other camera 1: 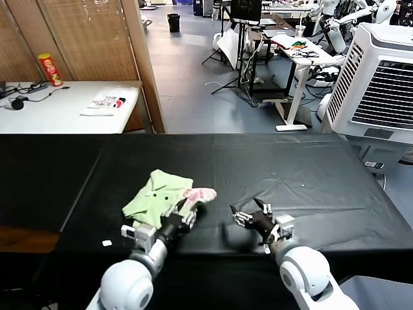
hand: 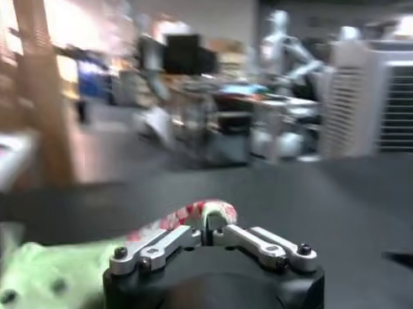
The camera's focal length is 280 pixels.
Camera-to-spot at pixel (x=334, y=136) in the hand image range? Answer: 1.59 metres
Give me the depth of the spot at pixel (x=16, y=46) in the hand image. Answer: 1.06 metres
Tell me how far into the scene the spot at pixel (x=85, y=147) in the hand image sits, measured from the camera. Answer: 3.47 metres
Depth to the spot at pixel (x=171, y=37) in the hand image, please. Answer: 2.19 metres
